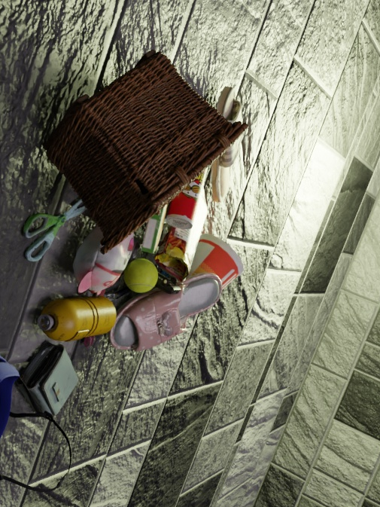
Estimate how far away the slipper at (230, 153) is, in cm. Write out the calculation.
Opposite edges: (232, 87), (221, 202)
Actual span across the line of sight ≈ 23.7 cm
Span in pixels = √((232 - 221)² + (202 - 87)²) = 116 px
Focal length ≈ 690 px
Depth = focal length · actual span / span in pixels = 690 · 23.7 / 116 = 141.0 cm
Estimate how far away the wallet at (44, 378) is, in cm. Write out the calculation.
Opposite edges: (68, 354), (30, 403)
Actual span across the line of sight ≈ 10.8 cm
Span in pixels = √((68 - 30)² + (403 - 354)²) = 62 px
Depth = focal length · actual span / span in pixels = 690 · 10.8 / 62 = 120.2 cm
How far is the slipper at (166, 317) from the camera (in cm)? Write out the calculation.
Opposite edges: (109, 337), (222, 290)
Actual span across the line of sight ≈ 24.7 cm
Span in pixels = √((222 - 109)² + (337 - 290)²) = 122 px
Depth = focal length · actual span / span in pixels = 690 · 24.7 / 122 = 139.7 cm
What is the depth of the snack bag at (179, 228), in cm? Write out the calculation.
Opposite edges: (199, 177), (163, 288)
Actual span across the line of sight ≈ 22.9 cm
Span in pixels = √((199 - 163)² + (288 - 177)²) = 117 px
Depth = focal length · actual span / span in pixels = 690 · 22.9 / 117 = 135.1 cm
